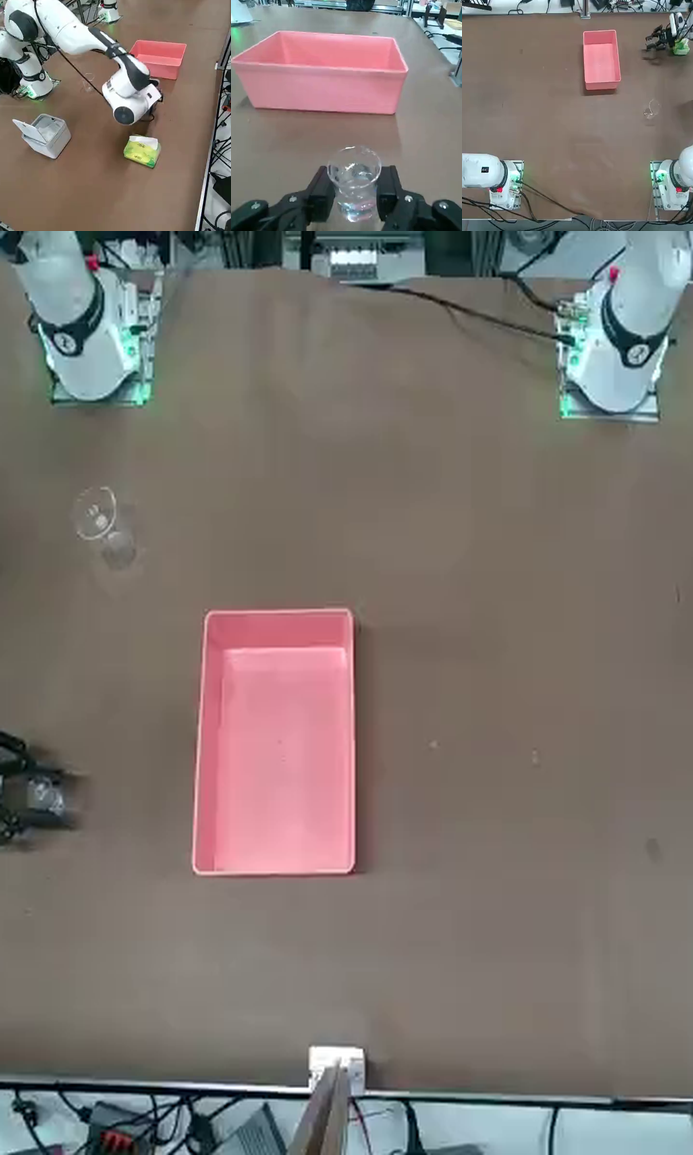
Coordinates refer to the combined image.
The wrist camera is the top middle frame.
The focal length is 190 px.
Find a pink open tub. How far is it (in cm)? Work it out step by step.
Location: (320, 88)
Edge pixels: (234, 67), (405, 76)
Apparent size = √((405 − 234)² + (76 − 67)²) = 171 px
True size ≈ 30.4 cm
Depth = focal length × true size ÷ apparent size = 190 × 30.4 ÷ 171 = 33.8 cm
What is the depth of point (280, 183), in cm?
25.9
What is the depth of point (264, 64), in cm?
32.5
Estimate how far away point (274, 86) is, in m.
0.355
